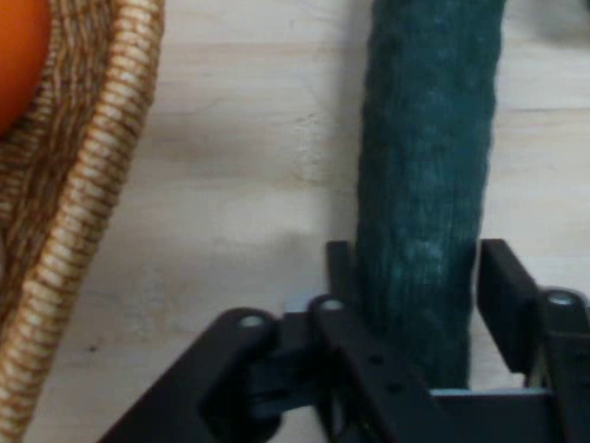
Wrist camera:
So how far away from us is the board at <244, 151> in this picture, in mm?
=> Estimated at 233 mm.
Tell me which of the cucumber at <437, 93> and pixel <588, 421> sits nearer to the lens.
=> Going with pixel <588, 421>.
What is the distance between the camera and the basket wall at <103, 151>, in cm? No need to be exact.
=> Estimated at 15 cm.
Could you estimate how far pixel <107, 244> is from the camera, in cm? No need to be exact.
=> Its depth is about 23 cm.
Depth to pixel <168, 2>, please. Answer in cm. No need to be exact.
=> That's 24 cm.
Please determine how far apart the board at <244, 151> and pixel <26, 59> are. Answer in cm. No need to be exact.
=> Estimated: 8 cm.
